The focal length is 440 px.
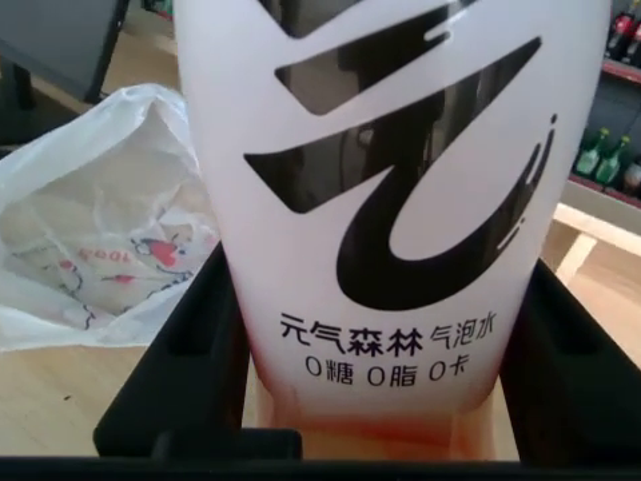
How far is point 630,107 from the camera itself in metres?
1.640

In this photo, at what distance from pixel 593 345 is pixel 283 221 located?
2.41 inches

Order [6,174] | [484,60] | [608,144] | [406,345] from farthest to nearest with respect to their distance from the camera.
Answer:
1. [608,144]
2. [6,174]
3. [406,345]
4. [484,60]

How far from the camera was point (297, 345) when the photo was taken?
0.080m

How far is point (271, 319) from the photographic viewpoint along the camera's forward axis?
0.079 m

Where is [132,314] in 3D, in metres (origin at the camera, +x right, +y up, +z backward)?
(-0.144, -0.057, -0.345)

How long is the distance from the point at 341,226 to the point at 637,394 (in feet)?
0.183

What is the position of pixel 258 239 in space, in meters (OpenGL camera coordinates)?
(-0.010, 0.000, -0.071)

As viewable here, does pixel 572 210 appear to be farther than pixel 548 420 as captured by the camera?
Yes

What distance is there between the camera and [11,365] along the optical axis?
31.6 cm

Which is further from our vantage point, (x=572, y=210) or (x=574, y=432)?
(x=572, y=210)

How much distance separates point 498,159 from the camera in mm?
59

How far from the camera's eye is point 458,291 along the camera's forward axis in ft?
0.231

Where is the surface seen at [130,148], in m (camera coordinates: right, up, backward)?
(-0.216, 0.105, -0.510)

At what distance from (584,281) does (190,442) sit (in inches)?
22.29

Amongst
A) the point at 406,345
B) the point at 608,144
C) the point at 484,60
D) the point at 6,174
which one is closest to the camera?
the point at 484,60

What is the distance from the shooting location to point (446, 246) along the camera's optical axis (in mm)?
65

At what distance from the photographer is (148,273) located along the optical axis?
43.6 cm

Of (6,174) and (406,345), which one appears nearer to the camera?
(406,345)

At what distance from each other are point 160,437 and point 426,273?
4.6 cm

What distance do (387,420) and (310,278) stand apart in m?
0.036

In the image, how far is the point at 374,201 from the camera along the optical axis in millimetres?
61
